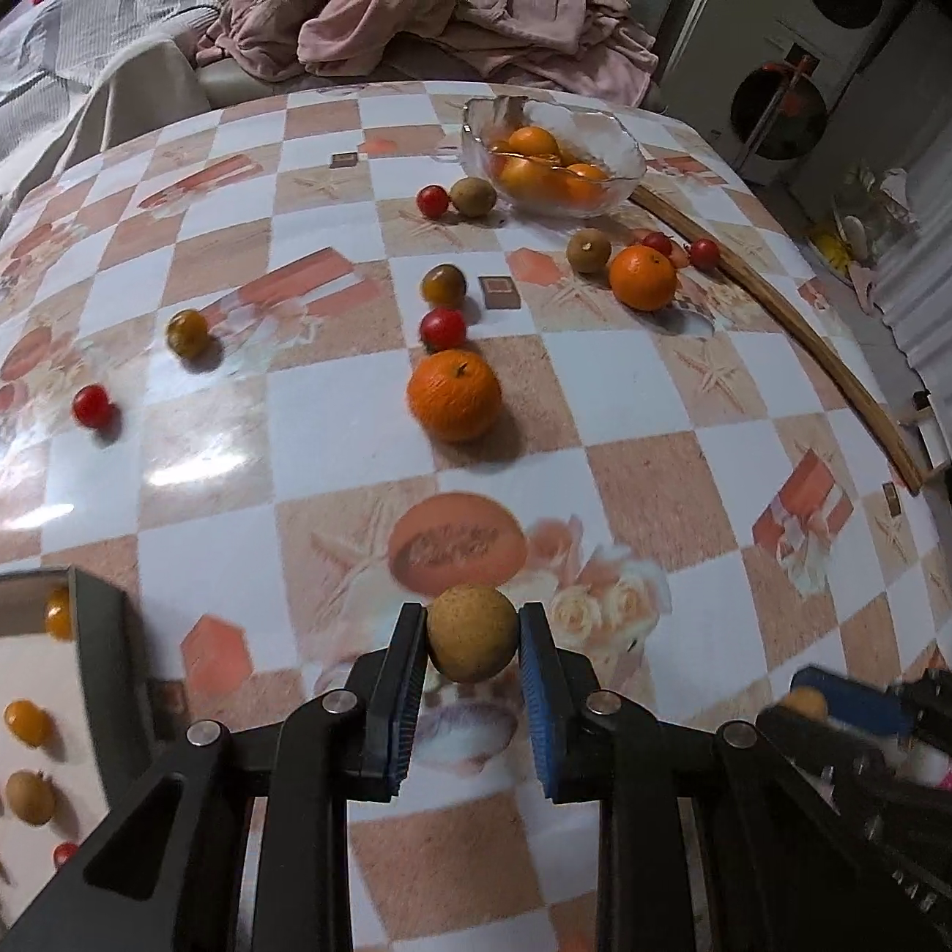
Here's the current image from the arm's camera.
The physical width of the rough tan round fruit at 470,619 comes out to 2.3 centimetres.
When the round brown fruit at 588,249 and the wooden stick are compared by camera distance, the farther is the wooden stick.
